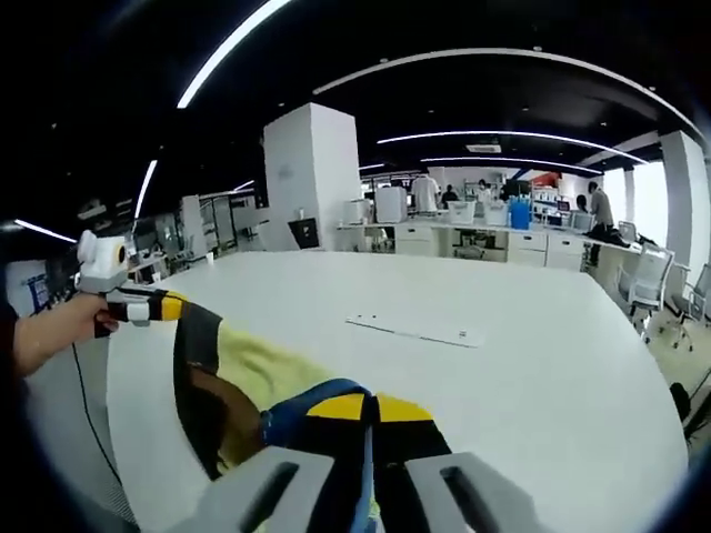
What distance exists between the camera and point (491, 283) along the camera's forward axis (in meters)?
0.649

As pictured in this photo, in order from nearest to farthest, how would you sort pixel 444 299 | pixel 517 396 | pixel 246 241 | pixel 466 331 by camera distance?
pixel 517 396
pixel 466 331
pixel 444 299
pixel 246 241

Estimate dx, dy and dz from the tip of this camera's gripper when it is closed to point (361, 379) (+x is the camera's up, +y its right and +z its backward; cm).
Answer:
(-8.9, -1.9, -21.2)

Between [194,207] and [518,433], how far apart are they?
722.4 cm

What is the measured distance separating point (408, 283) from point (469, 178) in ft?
21.068

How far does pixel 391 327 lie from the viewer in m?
0.480

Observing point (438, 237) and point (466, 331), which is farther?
point (438, 237)

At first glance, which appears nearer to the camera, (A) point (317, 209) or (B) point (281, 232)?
(B) point (281, 232)

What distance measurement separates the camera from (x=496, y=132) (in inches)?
134.94

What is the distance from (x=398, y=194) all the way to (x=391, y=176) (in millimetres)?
4160

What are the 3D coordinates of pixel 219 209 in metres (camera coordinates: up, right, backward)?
(2.198, -4.243, -5.547)

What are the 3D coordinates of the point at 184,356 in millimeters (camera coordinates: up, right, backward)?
(-74, -186, -180)

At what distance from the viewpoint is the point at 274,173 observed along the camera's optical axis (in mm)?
2883

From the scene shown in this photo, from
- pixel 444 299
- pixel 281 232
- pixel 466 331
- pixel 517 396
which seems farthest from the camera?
pixel 281 232

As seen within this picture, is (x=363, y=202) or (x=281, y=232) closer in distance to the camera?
(x=281, y=232)

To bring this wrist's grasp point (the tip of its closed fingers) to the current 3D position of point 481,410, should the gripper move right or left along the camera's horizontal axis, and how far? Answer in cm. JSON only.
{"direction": "right", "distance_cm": 13.9}

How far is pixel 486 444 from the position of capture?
0.198 meters

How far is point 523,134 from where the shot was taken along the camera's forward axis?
325.9 centimetres

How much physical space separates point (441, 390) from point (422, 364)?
65mm

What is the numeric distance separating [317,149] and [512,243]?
8.049ft

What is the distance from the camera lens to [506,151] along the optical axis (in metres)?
4.802

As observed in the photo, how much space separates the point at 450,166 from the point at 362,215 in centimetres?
481.7

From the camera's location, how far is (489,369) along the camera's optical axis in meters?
0.319

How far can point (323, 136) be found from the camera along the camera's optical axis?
2.571m

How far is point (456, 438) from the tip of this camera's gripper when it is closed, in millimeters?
178

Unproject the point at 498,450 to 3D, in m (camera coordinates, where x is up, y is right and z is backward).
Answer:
(-0.186, 0.149, -0.185)

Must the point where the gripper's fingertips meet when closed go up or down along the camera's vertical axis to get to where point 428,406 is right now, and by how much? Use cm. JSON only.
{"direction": "down", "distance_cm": 10.5}
